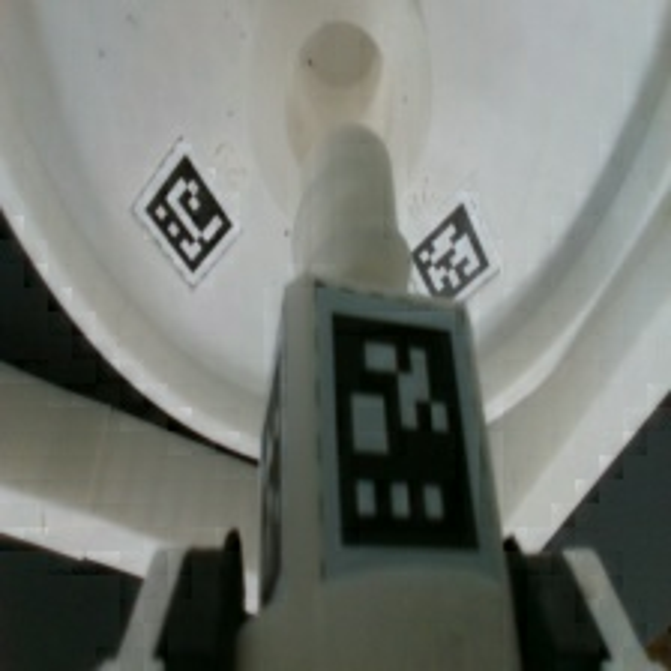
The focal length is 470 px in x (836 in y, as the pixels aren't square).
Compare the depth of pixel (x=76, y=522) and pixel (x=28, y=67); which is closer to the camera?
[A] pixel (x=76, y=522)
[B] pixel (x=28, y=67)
[B]
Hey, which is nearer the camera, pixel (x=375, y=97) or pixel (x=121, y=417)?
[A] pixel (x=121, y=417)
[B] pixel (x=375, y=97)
[B]
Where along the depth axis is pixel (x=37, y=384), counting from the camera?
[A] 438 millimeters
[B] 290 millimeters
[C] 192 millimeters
[C]
